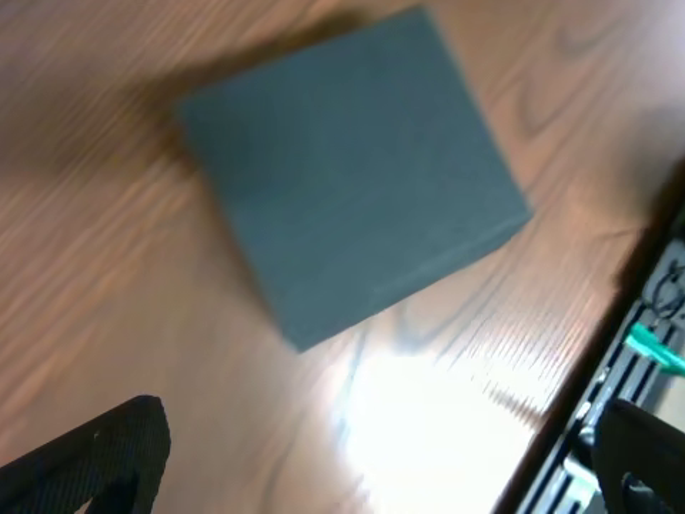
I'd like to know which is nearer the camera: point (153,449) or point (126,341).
point (153,449)
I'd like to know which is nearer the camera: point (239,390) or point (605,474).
point (605,474)
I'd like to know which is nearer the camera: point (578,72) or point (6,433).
point (6,433)
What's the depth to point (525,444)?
42.3cm
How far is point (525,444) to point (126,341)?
36.6cm
